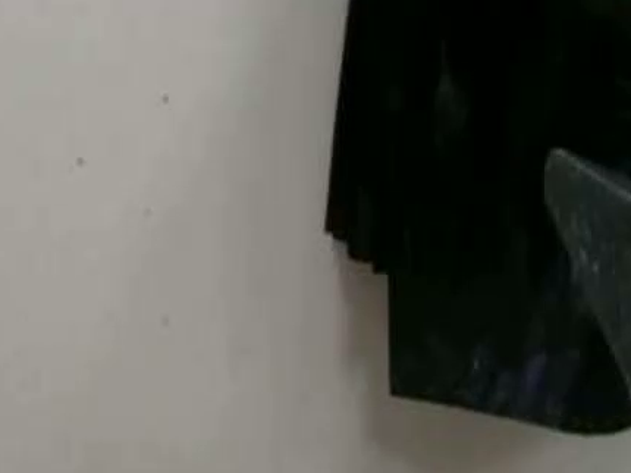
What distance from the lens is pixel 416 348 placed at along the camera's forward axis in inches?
20.68

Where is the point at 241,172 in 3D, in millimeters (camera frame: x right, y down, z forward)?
(-58, -36, 546)

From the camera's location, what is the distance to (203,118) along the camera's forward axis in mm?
530

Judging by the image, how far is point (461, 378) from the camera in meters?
0.52

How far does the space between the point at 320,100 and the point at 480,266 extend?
0.14m

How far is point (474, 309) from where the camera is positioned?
1.664ft

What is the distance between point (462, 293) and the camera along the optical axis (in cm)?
50.8

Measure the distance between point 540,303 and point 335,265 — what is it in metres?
0.15

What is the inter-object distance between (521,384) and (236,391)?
215 millimetres

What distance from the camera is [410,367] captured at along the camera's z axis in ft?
1.73

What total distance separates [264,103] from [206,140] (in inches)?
1.91

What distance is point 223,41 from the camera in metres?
0.52

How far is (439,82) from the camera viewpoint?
478mm

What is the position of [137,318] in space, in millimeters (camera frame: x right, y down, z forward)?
(-142, 49, 557)

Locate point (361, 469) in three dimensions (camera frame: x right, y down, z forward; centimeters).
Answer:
(3.5, 14.5, 62.7)

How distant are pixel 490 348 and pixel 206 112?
23.2cm

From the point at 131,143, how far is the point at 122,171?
0.02 metres

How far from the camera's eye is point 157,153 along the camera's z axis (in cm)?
52.9
